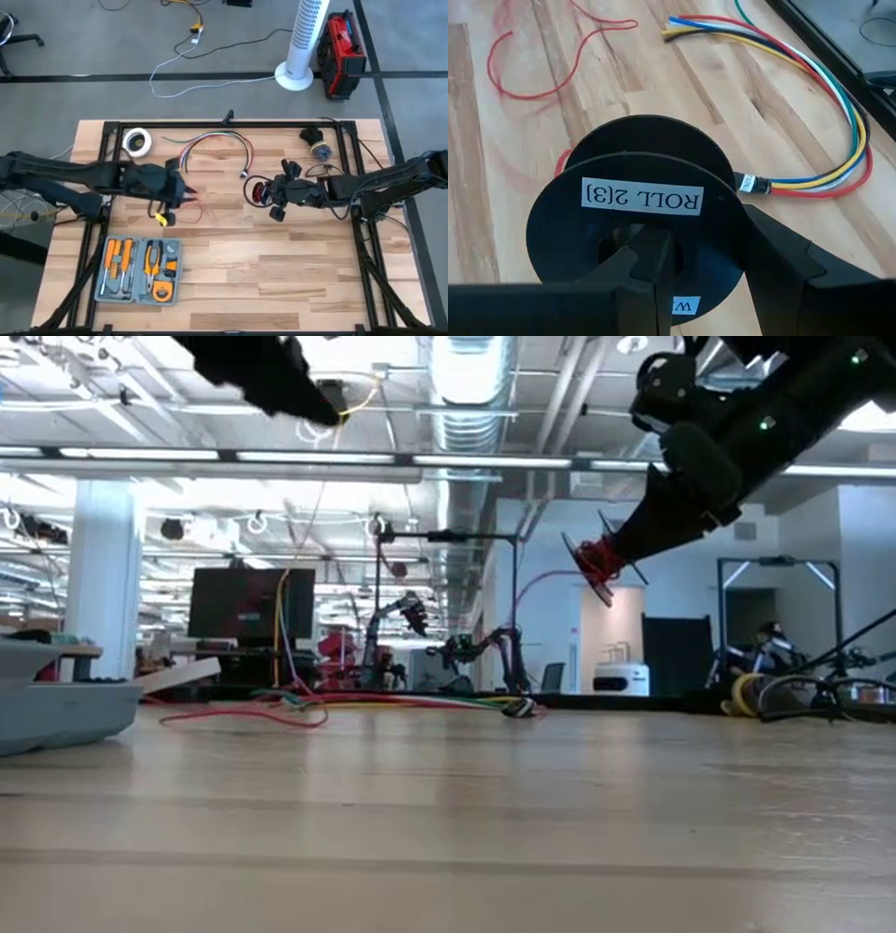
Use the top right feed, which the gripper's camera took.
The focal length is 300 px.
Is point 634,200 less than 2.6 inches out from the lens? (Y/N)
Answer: N
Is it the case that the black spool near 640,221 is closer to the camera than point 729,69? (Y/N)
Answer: Y
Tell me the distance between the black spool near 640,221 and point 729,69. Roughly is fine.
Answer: The distance is about 12 inches.
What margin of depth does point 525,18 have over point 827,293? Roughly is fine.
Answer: Point 525,18 is 12 inches farther back.
